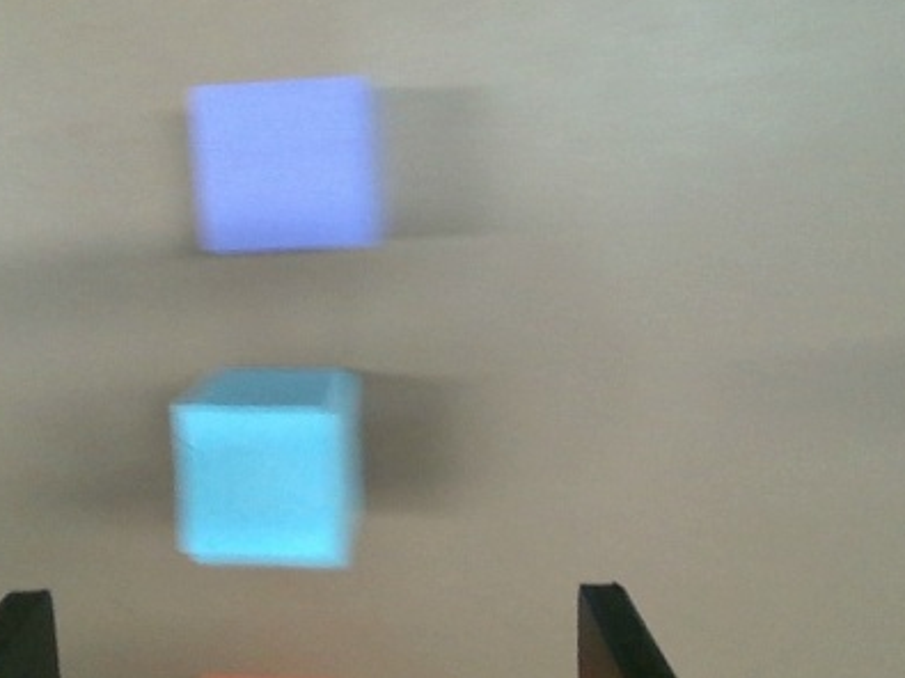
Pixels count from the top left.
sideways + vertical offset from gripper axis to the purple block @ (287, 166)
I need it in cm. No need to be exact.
2 centimetres left, 8 centimetres up
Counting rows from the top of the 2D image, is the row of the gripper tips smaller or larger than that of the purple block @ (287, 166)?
larger
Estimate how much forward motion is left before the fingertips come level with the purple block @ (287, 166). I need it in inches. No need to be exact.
around 6 inches
